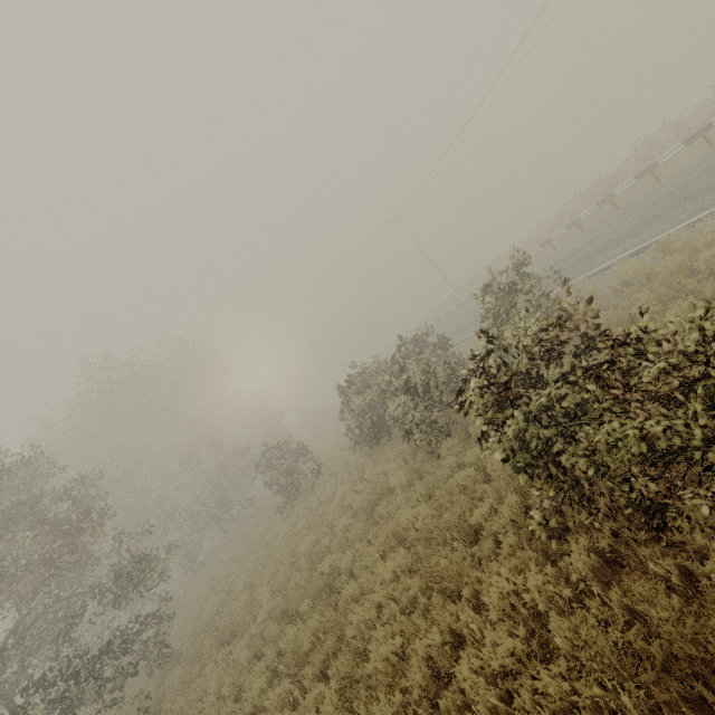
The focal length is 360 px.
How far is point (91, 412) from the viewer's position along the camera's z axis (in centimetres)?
2478

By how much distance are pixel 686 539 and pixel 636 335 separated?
212cm

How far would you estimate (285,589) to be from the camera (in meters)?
11.3

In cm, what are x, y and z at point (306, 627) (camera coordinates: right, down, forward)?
(-115, 608, 805)

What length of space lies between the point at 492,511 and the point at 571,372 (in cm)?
319

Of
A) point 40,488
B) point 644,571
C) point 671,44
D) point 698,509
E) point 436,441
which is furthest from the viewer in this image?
point 671,44

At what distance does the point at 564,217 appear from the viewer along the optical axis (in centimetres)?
2273

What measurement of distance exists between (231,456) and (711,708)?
1065 inches

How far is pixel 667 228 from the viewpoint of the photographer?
10.8 meters

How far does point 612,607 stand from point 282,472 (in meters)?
18.3

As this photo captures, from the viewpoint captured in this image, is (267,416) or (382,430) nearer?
(382,430)

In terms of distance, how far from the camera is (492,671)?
411cm

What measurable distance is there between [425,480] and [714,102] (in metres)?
22.7

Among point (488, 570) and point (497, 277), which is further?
point (497, 277)

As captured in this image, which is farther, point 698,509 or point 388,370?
point 388,370

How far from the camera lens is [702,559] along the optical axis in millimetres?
3773

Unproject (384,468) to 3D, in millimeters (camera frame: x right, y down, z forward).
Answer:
(956, 3884, 12492)

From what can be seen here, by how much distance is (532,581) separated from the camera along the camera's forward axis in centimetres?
432

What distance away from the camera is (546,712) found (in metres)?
3.55

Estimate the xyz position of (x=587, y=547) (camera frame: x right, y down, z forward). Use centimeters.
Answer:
(291, 242, 454)

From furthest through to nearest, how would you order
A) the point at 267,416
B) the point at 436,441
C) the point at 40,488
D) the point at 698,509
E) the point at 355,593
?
the point at 267,416 > the point at 40,488 > the point at 436,441 > the point at 355,593 > the point at 698,509

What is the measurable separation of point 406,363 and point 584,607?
25.0ft

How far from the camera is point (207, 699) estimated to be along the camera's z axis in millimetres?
8641
